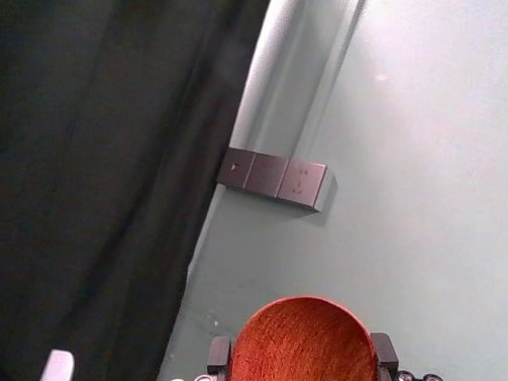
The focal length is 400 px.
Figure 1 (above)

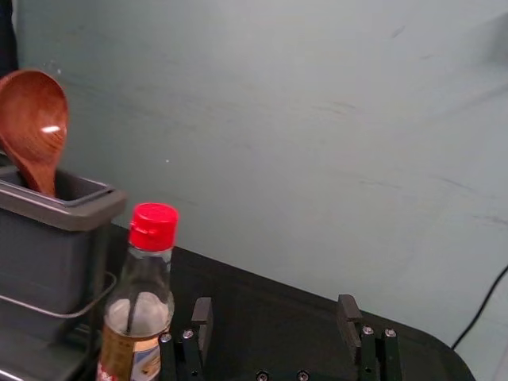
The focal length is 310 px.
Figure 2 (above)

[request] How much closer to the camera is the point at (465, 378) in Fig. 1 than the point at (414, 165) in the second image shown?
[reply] 0.106 meters.
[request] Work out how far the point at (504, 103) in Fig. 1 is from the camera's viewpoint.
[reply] About 0.646 meters.
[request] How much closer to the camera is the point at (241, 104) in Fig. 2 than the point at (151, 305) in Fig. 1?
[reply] 0.165 meters.
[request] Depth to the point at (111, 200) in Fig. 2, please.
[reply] About 0.226 meters.
